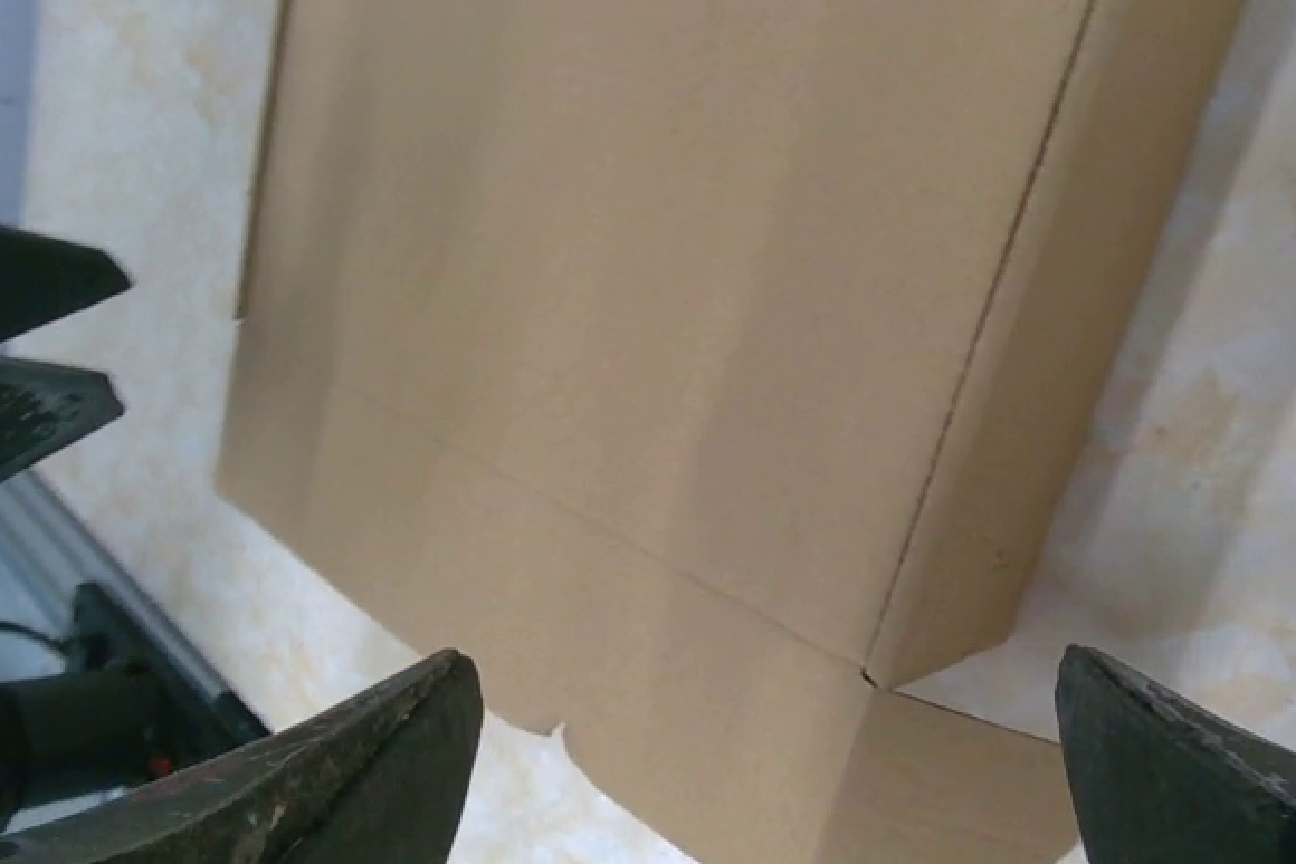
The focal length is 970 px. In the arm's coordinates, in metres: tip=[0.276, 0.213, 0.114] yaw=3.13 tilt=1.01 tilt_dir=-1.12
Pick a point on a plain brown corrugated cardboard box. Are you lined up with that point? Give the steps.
Plain brown corrugated cardboard box: pixel (698, 266)
Going straight down, the gripper lands at: (899, 642)
Offset right in the image ≈ -0.043 m
Offset up in the image ≈ 0.076 m
Image right, in the arm's axes = (cos(yaw), sin(yaw)) = (cos(3.13), sin(3.13)) = (-1.000, 0.012)
Image up, in the arm's axes = (-sin(yaw), cos(yaw)) = (-0.012, -1.000)
Move = offset right · image right + offset up · image up = -0.043 · (-1.000, 0.012) + 0.076 · (-0.012, -1.000) = (0.042, -0.077) m
New position = tip + move = (0.276, 0.213) + (0.042, -0.077) = (0.318, 0.136) m
Distance to move = √(0.042² + (-0.077)²) = 0.088 m
Lined up (within 0.02 m)? 0.088 ≥ 0.02, so no
